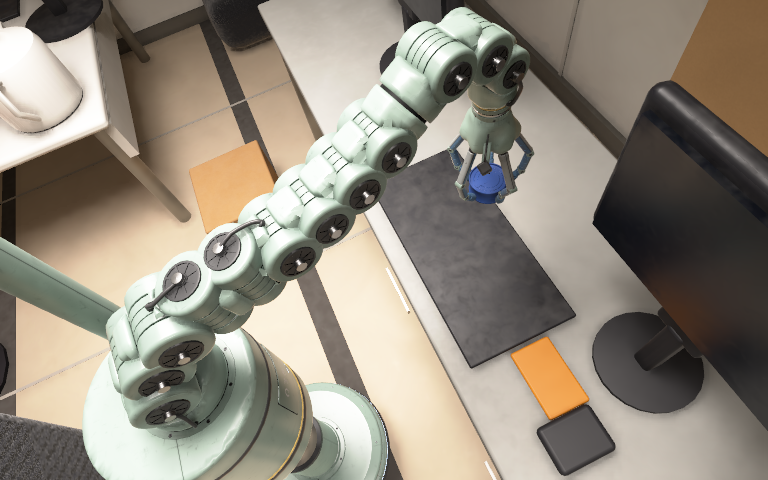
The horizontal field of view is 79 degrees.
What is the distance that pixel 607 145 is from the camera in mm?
2224

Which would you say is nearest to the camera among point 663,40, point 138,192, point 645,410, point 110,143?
point 645,410

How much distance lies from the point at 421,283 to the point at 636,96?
141.5 cm

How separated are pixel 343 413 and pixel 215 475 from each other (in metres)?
0.86

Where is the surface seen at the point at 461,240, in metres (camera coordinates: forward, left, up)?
(1.224, -0.204, -0.001)

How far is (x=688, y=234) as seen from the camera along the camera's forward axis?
67.5 centimetres

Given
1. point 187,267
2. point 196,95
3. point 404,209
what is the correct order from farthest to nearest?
point 196,95, point 404,209, point 187,267

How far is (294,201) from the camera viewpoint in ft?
1.88

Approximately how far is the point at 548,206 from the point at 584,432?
571 millimetres

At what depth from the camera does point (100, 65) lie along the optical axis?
1981 mm

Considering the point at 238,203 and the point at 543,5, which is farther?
the point at 543,5

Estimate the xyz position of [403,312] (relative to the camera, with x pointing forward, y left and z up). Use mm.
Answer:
(1973, -83, -307)

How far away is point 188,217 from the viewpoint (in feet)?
7.82

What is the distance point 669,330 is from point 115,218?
100.50 inches

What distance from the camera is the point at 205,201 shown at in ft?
6.79

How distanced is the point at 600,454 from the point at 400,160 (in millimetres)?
760

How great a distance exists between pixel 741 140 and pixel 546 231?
0.65m

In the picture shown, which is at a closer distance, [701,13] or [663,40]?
[701,13]

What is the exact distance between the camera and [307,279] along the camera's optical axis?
2116 mm

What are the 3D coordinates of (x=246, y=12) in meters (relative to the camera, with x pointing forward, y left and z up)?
(2.794, 0.826, 1.367)

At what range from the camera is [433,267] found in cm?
119.7

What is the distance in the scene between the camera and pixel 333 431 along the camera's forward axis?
4.894 ft

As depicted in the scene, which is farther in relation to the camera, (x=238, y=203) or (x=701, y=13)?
(x=238, y=203)
